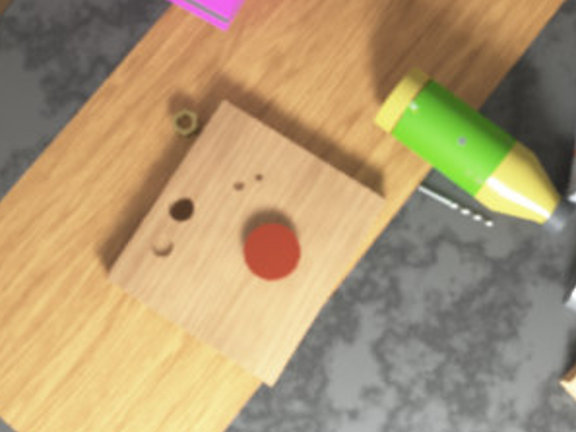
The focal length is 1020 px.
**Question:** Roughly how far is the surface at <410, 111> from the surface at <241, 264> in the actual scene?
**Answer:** 17.4 centimeters.

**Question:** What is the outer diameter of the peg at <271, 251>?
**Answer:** 4.3 centimeters.

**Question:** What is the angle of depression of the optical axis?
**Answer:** 83 degrees.

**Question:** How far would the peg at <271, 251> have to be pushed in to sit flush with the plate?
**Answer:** 0.9 centimeters.

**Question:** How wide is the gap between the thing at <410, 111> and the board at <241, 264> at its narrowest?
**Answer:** 4.2 centimeters.

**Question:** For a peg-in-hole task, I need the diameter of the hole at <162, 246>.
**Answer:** 1.6 centimeters.

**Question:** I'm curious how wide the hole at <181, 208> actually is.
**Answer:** 2.0 centimeters.

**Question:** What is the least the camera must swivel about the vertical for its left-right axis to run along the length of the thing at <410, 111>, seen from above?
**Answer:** 38 degrees.

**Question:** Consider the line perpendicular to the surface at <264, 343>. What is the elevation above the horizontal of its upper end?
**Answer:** 90 degrees.

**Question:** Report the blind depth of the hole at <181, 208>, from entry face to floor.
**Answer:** 1.5 centimeters.

